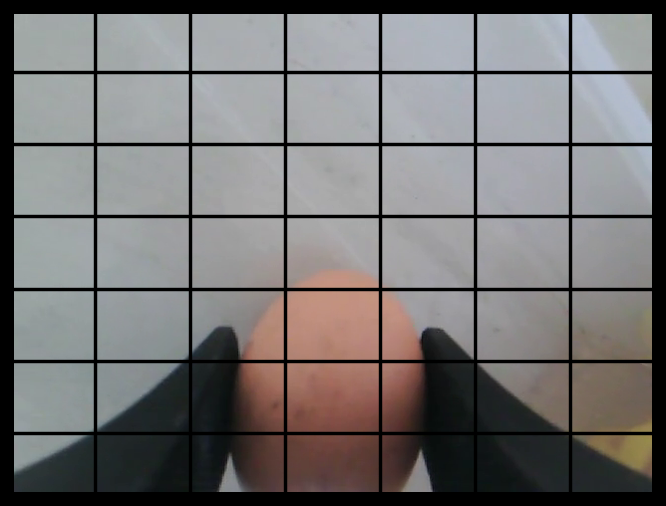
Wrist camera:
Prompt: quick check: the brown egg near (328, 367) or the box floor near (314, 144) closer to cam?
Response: the brown egg

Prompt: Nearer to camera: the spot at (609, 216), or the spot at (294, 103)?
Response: the spot at (294, 103)

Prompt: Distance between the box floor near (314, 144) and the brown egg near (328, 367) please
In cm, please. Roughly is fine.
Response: 7cm

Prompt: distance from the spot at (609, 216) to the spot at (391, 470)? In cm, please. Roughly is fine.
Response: 11cm

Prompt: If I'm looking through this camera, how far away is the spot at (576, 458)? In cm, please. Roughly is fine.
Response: 7cm

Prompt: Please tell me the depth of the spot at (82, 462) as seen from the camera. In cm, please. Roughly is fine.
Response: 7cm

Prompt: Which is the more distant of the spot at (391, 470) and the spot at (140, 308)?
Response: the spot at (140, 308)

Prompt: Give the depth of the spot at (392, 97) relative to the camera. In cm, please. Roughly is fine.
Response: 14cm

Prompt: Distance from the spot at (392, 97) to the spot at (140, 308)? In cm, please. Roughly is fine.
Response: 9cm

